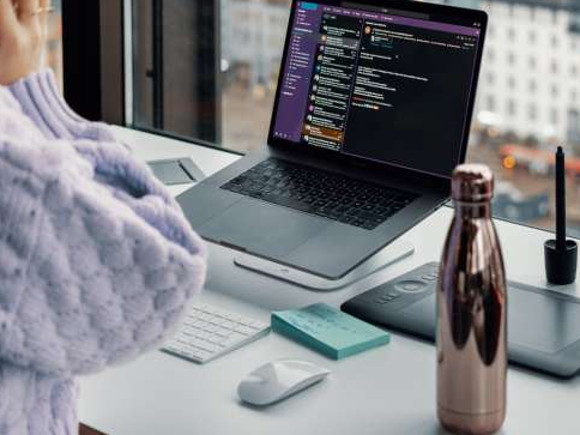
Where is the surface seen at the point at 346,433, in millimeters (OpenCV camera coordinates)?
(59, 224, 1485)

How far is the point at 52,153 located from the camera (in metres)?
1.25

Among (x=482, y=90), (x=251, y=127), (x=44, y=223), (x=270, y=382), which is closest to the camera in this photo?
(x=44, y=223)

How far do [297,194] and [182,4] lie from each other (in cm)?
109

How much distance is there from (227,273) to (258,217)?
0.10m

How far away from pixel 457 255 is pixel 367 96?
667 millimetres

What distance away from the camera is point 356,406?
1.55 metres

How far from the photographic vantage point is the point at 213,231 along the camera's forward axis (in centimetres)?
205

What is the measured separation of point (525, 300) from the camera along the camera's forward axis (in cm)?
183

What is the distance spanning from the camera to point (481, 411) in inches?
57.0

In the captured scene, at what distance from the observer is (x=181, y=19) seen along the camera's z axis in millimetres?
3069

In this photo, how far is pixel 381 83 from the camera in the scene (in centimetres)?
203

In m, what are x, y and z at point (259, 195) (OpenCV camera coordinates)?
(-0.04, -0.03, 2.12)

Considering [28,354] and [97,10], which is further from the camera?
[97,10]

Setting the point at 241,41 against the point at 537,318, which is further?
the point at 241,41

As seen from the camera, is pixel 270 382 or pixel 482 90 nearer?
pixel 270 382

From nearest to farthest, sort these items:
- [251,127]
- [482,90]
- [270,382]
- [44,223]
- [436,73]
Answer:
[44,223] → [270,382] → [436,73] → [482,90] → [251,127]

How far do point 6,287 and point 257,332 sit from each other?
59cm

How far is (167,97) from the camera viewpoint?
10.2 ft

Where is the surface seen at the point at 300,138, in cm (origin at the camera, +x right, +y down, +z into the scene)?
(2, -12, 215)

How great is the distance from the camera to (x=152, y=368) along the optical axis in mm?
1674

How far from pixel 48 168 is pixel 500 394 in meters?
0.53
